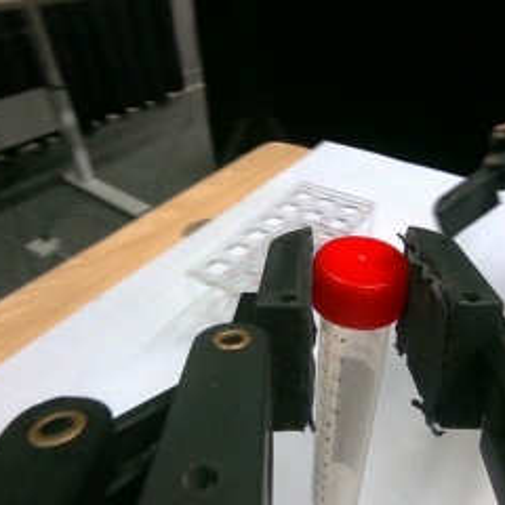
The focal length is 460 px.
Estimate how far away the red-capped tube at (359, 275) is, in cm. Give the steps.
True span ~ 2.0 cm
Edge pixels: (359, 236), (359, 329)
Span in the image = 329 - 236 = 93 px
Distance from the camera = focal length * true span / span in the image = 460 * 2.0 / 93 = 9.9 cm
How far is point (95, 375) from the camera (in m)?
0.344
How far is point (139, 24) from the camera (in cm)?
224.1
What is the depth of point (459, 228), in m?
0.255
